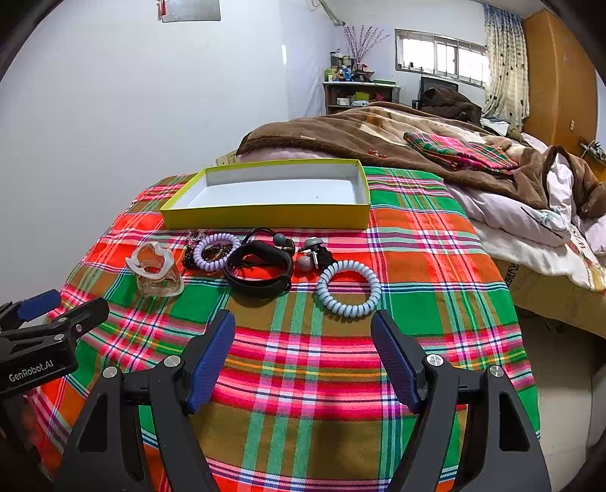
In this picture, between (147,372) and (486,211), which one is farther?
(486,211)

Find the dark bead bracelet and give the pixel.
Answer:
(189,259)

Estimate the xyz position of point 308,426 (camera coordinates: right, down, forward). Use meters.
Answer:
(0.005, 0.108, 0.117)

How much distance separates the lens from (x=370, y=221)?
0.272 metres

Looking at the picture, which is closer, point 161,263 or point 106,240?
point 161,263

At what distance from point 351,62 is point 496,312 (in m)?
2.781

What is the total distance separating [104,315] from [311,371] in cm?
15.8

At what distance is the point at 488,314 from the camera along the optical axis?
0.515ft

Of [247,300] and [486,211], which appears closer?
[247,300]

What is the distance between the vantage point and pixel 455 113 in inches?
59.07

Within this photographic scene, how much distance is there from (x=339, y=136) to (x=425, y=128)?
60.0cm

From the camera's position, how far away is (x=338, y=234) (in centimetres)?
25.9

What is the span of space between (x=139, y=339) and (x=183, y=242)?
0.140 metres

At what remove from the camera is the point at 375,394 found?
12.9cm

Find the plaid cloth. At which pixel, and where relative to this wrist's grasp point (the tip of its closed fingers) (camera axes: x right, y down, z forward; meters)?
(303, 379), offset (0.000, 0.049, 0.015)

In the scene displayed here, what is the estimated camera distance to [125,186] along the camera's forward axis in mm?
765

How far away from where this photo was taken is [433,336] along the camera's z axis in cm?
15.5

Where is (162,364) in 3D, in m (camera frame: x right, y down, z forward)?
(-0.051, 0.040, 0.068)

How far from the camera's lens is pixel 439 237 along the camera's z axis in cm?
24.1
